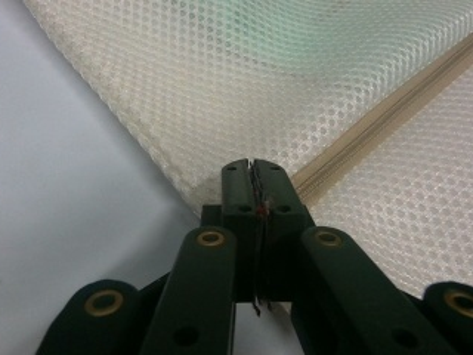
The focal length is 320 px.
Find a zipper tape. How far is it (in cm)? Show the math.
Location: (408, 92)
Opposite edges: (403, 84), (422, 105)
Size in the image = √((422 − 403)² + (105 − 84)²) = 28 px
Real size ≈ 1.3 cm
Distance from the camera = focal length × real size ÷ size in the image = 320 × 1.3 ÷ 28 = 14.9 cm
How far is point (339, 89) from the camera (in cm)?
13.2
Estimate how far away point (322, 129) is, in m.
0.112
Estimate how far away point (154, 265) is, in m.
0.101
